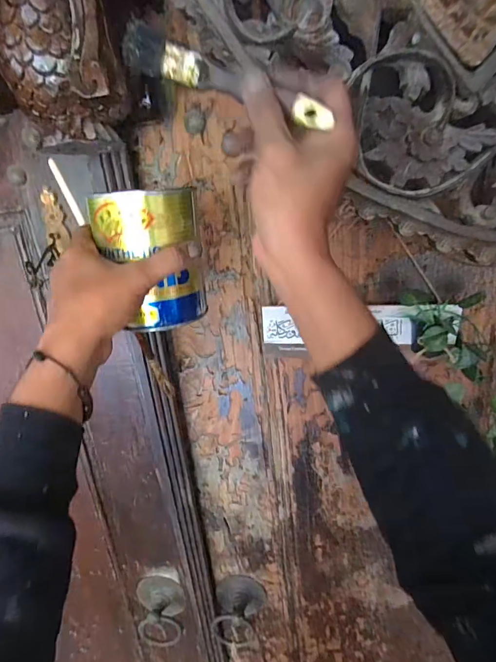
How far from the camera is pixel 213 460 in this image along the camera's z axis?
0.628 meters

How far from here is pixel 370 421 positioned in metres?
0.272

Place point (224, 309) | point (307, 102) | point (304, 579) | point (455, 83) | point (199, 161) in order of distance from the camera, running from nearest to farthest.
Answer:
point (307, 102) < point (455, 83) < point (199, 161) < point (224, 309) < point (304, 579)

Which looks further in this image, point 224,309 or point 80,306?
point 224,309

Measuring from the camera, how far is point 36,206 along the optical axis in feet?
1.681

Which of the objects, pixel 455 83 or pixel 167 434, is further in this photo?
pixel 167 434

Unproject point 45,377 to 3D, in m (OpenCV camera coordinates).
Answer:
(-0.135, 0.031, 0.258)

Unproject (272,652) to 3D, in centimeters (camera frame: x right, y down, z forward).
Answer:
(4.8, 62.6, 75.3)

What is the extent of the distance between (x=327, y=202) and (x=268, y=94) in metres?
0.083

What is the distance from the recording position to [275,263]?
0.279 m

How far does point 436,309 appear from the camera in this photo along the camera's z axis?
0.468 metres

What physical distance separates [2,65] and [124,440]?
0.500 meters

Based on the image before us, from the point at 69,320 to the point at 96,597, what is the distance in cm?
73.3

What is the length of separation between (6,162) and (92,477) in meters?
0.496

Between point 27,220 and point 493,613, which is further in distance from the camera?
point 27,220

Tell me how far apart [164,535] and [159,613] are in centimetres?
13.8

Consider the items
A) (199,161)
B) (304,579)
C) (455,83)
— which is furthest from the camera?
(304,579)

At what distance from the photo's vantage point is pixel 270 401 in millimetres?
586

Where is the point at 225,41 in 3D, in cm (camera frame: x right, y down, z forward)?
(-1.9, -24.9, 33.3)

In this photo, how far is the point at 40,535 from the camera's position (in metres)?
0.236

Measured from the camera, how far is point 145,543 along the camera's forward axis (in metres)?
0.695

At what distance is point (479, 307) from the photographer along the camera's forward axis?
1.598 ft

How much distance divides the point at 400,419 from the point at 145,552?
2.051 feet
